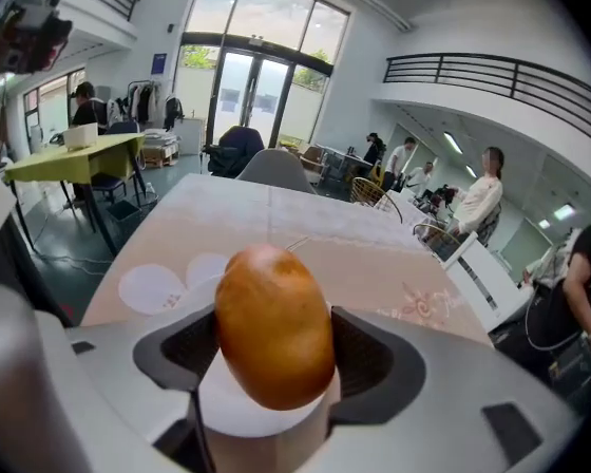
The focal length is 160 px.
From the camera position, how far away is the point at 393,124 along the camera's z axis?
11.699ft

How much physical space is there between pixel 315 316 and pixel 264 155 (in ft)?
2.778

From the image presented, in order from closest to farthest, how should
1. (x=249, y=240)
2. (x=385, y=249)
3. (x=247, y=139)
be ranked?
1. (x=249, y=240)
2. (x=385, y=249)
3. (x=247, y=139)

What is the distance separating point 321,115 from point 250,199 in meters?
3.994

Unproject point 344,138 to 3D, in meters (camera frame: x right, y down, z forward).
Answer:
(1.283, -2.450, 3.581)

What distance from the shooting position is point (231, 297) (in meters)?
0.069

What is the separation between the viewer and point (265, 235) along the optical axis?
0.838 ft

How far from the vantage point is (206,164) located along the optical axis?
246.6cm

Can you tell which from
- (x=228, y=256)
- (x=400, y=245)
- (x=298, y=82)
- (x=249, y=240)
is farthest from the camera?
(x=298, y=82)

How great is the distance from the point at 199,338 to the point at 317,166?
3.362m

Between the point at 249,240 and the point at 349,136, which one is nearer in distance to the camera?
the point at 249,240

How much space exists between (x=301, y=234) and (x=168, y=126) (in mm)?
3699

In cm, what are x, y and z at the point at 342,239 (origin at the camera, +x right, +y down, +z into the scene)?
(9.6, 0.6, 32.1)

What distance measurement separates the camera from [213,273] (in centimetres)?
17.3

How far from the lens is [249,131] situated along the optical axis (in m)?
1.276

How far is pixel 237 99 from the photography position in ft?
8.605

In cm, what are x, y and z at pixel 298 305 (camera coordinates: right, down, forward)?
(0.1, 3.0, 6.7)

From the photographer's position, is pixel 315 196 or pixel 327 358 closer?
pixel 327 358

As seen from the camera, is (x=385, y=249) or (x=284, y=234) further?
(x=385, y=249)

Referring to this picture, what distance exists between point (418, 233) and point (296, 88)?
3.797 metres

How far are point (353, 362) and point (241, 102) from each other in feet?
13.531

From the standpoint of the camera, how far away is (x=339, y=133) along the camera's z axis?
3.461 m

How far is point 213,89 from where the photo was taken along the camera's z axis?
2298mm
